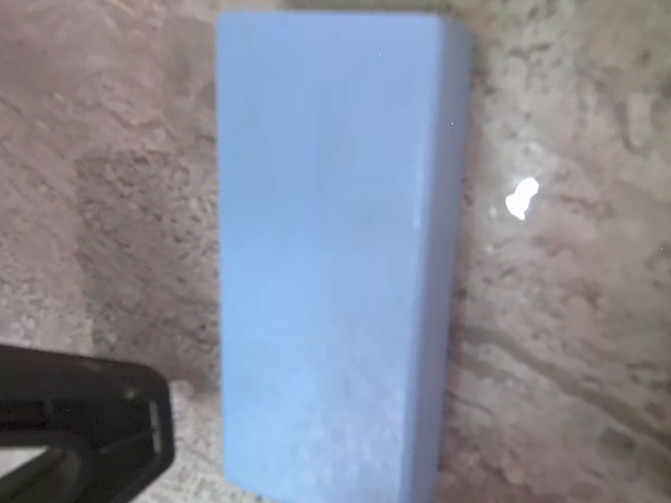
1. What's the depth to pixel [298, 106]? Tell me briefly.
Approximately 0.070 m.
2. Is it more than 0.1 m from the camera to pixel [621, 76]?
no
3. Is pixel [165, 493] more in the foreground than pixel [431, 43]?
no
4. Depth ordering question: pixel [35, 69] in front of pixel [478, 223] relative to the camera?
no
